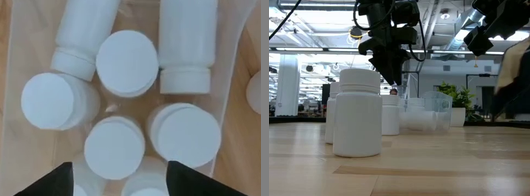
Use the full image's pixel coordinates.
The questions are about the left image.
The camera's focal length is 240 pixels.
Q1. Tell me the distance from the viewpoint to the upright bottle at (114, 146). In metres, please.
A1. 0.145m.

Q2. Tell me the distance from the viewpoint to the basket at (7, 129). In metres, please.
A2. 0.238m.

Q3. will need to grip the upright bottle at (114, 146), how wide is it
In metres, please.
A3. The upright bottle at (114, 146): about 0.037m.

